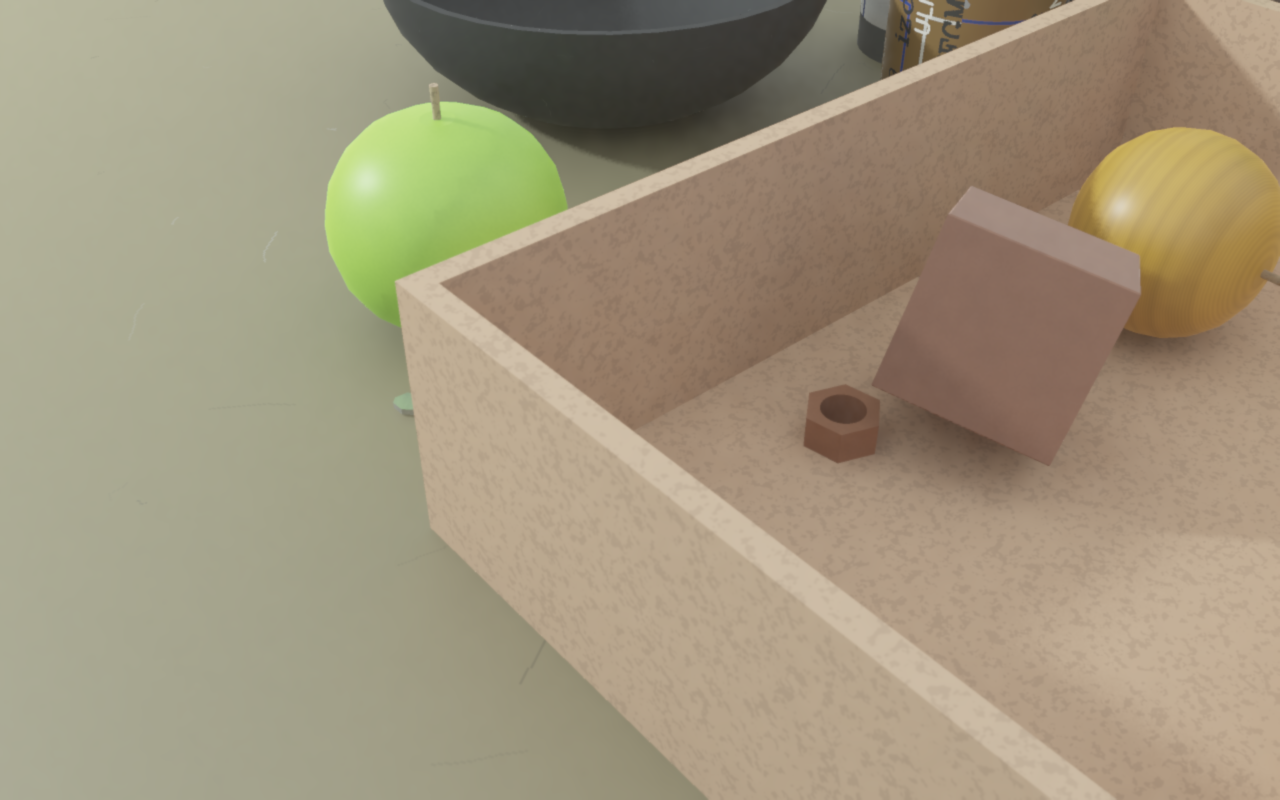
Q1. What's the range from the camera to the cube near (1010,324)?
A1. 308 millimetres.

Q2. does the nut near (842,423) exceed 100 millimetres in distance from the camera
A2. Yep.

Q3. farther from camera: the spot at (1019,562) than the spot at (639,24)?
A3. Nope.

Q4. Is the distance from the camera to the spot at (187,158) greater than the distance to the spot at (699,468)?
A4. Yep.

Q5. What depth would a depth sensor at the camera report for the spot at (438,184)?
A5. 346 millimetres.

